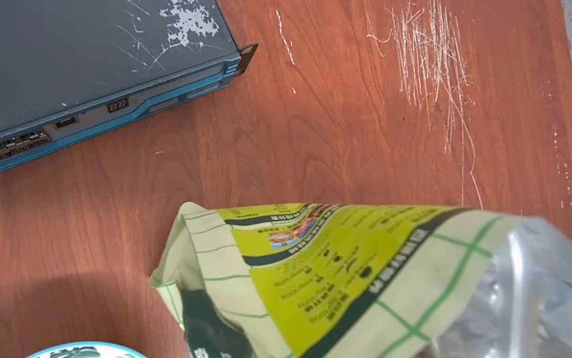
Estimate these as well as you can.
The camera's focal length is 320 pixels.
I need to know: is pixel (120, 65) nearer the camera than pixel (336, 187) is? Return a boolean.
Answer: true
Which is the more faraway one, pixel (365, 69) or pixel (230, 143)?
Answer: pixel (365, 69)
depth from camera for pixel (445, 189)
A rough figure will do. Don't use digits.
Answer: fifteen inches
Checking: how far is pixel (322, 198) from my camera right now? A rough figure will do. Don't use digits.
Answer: twelve inches
